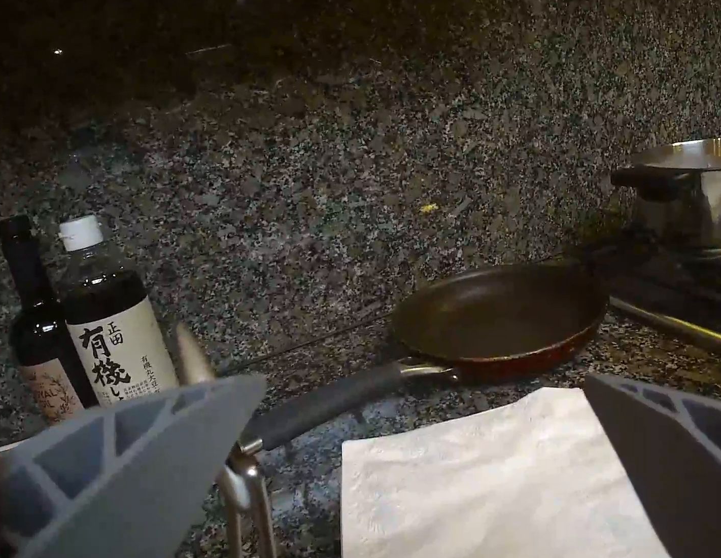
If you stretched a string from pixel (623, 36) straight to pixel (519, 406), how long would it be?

Around 599 mm

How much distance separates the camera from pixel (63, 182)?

Around 458 mm

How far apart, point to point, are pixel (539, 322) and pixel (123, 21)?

Around 492 mm

